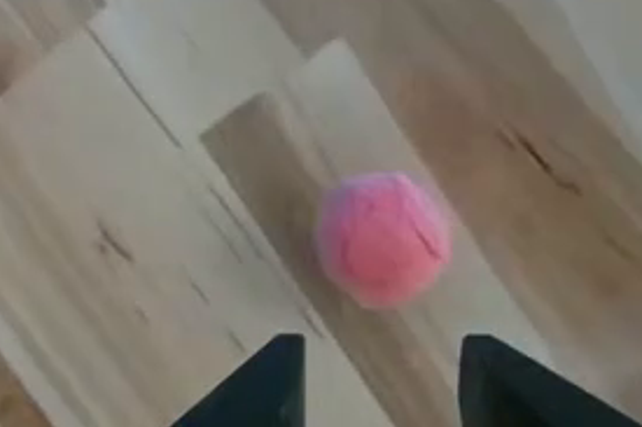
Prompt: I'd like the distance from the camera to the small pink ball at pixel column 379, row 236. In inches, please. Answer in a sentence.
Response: Along the camera's viewing axis, the small pink ball at pixel column 379, row 236 is 6.8 in out.

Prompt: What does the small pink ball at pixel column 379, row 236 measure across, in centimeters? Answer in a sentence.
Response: The real-world width of the small pink ball at pixel column 379, row 236 is close to 3.2 cm.

